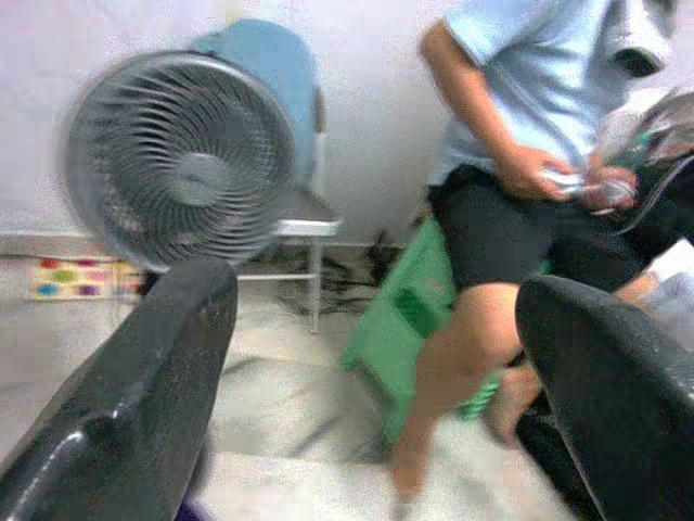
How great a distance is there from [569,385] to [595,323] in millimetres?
15

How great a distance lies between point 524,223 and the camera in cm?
84.6

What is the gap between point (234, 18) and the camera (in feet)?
3.732

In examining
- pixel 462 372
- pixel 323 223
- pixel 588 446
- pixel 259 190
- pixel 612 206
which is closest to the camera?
pixel 588 446

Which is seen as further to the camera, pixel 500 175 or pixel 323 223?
pixel 323 223

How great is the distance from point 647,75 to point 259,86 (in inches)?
31.16

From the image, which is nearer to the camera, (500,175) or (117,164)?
(117,164)

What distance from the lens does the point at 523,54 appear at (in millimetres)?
840

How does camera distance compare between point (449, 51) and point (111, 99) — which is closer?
point (111, 99)

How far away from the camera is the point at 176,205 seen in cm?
51.3

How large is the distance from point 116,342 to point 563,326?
0.078 m

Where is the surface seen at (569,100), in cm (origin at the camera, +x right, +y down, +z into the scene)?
(43.4, -32.5, 87.2)

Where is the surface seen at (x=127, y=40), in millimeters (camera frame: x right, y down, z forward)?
(-531, -529, 1037)

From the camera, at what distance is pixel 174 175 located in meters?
0.498

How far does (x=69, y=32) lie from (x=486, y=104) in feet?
3.000

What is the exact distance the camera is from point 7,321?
98.2cm

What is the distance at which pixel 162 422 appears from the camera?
0.207 feet

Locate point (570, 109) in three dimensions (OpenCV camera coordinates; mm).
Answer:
(441, -311, 882)

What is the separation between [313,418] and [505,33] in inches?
36.44

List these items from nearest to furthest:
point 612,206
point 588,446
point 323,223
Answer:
point 588,446, point 612,206, point 323,223

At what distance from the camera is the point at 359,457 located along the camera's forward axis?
3.397 feet

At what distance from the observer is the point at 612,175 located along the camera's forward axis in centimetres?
96.7

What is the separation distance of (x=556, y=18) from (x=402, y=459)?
93.4 centimetres
